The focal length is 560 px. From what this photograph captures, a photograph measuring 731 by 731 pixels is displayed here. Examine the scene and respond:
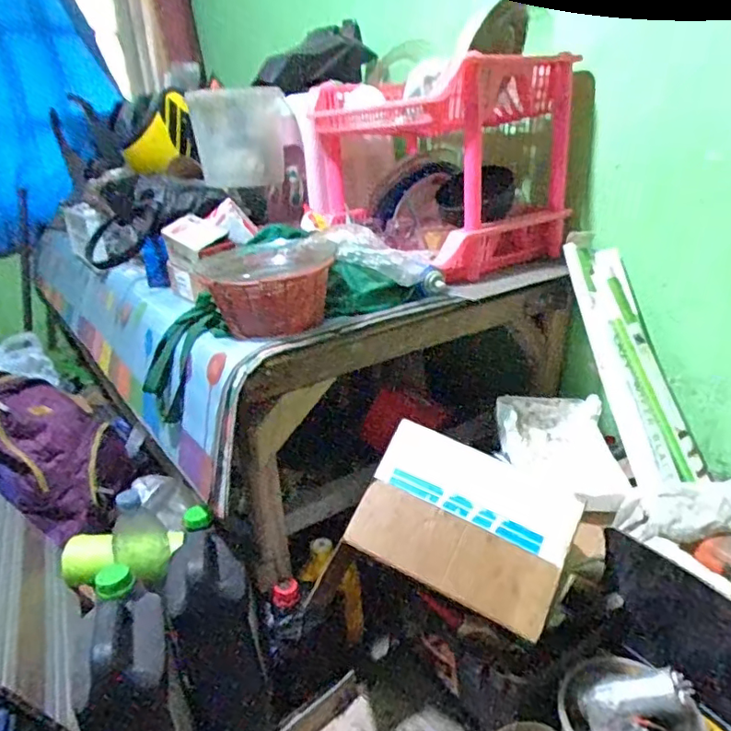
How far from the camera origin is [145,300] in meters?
1.09

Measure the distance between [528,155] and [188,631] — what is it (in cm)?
104.7

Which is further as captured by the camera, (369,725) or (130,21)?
(130,21)

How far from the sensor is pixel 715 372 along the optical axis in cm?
95.6

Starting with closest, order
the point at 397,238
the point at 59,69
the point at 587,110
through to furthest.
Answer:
the point at 587,110, the point at 397,238, the point at 59,69

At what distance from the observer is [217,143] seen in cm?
116.7

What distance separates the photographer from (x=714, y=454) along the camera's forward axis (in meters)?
0.97

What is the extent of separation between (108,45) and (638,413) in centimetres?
214.8

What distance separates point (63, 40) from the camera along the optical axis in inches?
76.02

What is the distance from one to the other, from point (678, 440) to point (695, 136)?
48.7cm

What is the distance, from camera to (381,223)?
1.19 metres

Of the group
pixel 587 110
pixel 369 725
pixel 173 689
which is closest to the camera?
pixel 173 689

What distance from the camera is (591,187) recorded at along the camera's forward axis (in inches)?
41.16

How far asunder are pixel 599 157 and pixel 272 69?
0.69 metres

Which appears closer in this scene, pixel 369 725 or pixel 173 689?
pixel 173 689

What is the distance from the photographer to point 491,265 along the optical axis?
41.13 inches

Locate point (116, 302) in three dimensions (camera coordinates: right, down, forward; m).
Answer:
(-0.548, -0.139, 1.230)

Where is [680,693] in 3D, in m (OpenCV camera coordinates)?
(0.390, 0.405, 0.691)

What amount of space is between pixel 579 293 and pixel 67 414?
3.575 ft

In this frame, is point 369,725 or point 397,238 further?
point 397,238

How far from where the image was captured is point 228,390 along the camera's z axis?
75.8 cm

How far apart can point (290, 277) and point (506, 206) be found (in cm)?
46.8

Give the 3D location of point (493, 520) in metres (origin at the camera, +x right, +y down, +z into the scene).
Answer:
(0.164, 0.199, 0.718)
